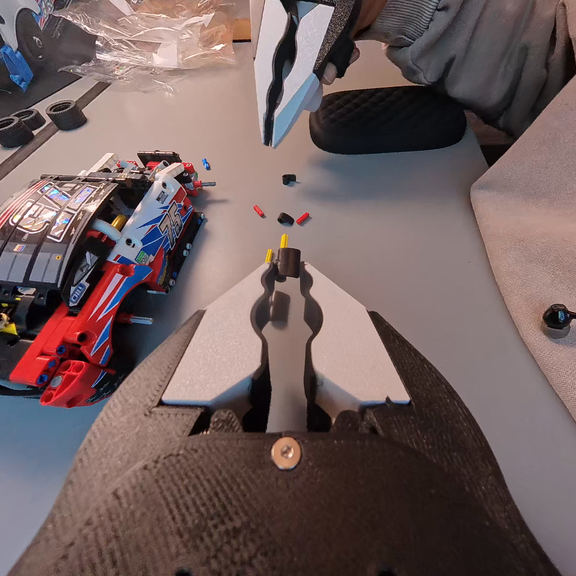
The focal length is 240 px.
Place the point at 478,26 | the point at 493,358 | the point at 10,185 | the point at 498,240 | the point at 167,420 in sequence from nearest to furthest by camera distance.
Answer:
the point at 167,420 < the point at 493,358 < the point at 498,240 < the point at 478,26 < the point at 10,185

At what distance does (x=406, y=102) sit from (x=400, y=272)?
242 millimetres

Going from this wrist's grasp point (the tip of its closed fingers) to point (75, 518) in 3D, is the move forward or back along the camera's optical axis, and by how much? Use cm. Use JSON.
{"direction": "back", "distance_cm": 10.8}

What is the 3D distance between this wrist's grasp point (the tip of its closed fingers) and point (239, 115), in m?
0.323

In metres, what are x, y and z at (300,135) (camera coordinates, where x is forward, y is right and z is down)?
(0.319, 0.016, -0.201)

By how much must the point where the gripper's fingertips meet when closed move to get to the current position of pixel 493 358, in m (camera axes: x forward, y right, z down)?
(0.010, 0.138, 0.062)

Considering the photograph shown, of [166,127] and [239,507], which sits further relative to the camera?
[166,127]

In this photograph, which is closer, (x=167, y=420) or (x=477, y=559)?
(x=477, y=559)

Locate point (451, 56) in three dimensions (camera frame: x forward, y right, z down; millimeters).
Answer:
(252, 171, -242)

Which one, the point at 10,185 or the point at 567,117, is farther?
the point at 10,185

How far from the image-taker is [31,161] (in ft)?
1.068

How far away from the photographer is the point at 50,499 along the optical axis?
0.450ft

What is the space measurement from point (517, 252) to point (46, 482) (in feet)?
1.129

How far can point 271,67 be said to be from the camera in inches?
8.16

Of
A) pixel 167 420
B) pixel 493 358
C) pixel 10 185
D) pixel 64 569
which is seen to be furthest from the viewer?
pixel 10 185

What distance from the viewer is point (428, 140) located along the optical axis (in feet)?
0.910

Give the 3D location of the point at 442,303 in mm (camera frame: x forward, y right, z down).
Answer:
(185, 119, 12)

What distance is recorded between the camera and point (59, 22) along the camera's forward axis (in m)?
0.419

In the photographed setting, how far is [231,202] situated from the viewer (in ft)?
0.853

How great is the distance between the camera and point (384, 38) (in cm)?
25.2

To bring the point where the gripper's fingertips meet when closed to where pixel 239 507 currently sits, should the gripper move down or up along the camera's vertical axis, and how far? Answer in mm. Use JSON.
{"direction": "down", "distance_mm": 53}

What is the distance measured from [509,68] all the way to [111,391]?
455mm

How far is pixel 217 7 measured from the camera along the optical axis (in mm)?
477

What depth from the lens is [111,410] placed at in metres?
0.061

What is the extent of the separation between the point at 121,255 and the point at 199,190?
0.137 metres

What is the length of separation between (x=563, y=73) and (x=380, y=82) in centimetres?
22.5

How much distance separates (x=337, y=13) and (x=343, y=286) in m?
0.203
